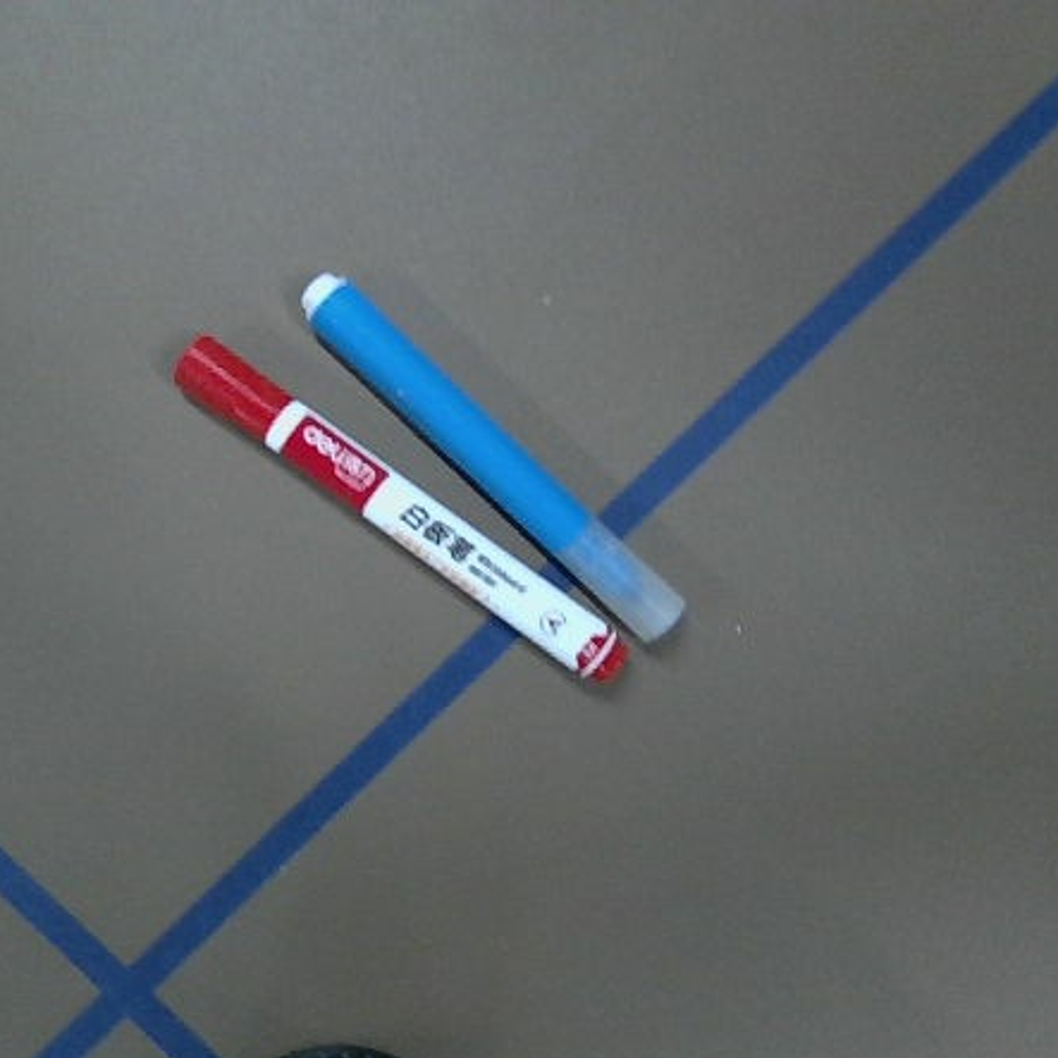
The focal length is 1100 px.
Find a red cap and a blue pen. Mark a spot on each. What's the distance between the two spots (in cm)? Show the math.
Red cap: at (213, 376), depth ≈ 29.3 cm
Blue pen: at (347, 321), depth ≈ 29.0 cm
Gap across the image ≈ 3.8 cm
Depth gap = 29.3 − 29.0 = 0.3 cm
Distance = √(gap across the image² + depth gap²) = √(3.8² + 0.3²) = 3.8 cm
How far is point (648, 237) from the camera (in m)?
0.298
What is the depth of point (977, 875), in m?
0.302
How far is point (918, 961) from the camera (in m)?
0.303
